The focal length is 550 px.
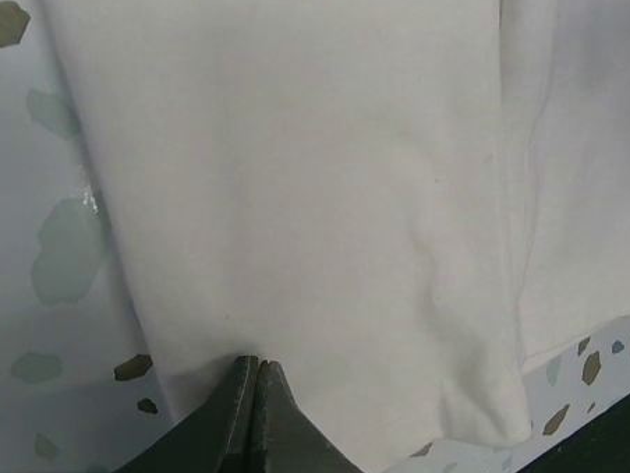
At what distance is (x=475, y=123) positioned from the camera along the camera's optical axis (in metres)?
0.165

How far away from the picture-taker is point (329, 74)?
0.460 ft

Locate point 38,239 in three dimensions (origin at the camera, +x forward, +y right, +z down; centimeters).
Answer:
(11.2, -5.9, 0.1)

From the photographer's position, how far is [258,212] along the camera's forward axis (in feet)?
0.454

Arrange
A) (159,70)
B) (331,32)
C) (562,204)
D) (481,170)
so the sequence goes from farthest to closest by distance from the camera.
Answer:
1. (562,204)
2. (481,170)
3. (331,32)
4. (159,70)

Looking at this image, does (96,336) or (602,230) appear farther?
(602,230)

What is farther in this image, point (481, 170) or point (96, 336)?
point (481, 170)

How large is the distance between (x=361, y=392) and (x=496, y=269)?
0.059 meters

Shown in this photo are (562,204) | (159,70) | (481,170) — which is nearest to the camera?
(159,70)

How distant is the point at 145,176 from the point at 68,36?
31 mm

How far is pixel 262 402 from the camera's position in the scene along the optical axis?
10.5 centimetres

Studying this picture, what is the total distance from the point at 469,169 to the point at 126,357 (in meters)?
0.112

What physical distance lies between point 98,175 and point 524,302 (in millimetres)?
159

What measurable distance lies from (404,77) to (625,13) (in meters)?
0.102

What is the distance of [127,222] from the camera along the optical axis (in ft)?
0.392

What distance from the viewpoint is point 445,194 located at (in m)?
0.167

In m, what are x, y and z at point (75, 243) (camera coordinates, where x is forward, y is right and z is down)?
(0.117, -0.053, 0.002)

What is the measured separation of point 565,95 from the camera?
0.193 metres

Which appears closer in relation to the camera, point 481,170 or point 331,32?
point 331,32

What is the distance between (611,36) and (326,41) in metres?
0.119

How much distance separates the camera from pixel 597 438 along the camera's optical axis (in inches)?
11.13

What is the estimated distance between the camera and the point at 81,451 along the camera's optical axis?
129mm

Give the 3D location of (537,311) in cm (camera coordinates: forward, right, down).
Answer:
(21.3, 8.6, 2.9)
